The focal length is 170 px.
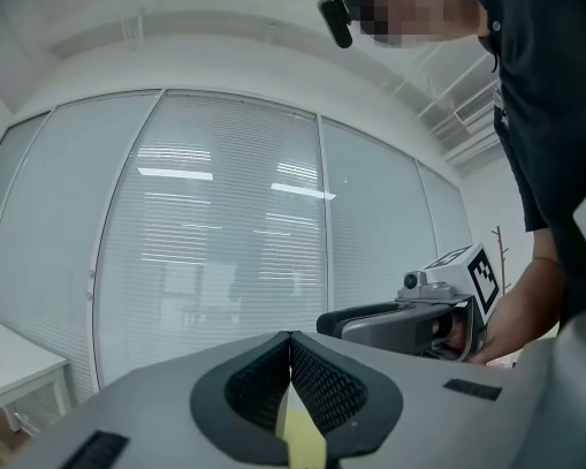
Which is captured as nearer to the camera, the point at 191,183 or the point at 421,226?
the point at 191,183

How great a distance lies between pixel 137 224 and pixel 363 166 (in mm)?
1376

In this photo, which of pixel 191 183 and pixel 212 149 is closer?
pixel 191 183

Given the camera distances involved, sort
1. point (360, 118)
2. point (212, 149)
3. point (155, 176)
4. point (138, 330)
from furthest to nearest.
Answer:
point (360, 118) → point (212, 149) → point (155, 176) → point (138, 330)

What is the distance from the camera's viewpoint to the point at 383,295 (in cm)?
92.9

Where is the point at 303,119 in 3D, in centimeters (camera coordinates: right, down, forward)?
(7.4, -81.2, 110.9)

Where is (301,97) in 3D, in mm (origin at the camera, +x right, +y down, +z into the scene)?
(64, -1069, 1169)

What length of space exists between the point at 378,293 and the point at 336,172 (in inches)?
30.54

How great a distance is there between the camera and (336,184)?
3.360 feet

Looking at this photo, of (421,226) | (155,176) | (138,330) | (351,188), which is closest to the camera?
(138,330)

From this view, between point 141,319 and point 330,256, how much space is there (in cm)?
92.3

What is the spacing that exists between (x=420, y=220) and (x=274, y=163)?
1.221 metres

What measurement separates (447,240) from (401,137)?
112.7cm

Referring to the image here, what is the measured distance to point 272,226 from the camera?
82.4 cm

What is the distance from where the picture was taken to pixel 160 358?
0.509 m

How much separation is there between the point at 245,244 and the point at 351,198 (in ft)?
2.255

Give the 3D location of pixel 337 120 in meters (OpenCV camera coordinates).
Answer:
(0.344, -0.881, 1.198)

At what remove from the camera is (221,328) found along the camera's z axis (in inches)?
24.83

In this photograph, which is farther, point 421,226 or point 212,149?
point 421,226

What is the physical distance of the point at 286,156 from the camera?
0.965 meters

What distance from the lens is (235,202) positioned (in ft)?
2.614

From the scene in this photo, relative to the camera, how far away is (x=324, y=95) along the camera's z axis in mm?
1282

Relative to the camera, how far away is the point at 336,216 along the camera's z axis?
0.959 metres
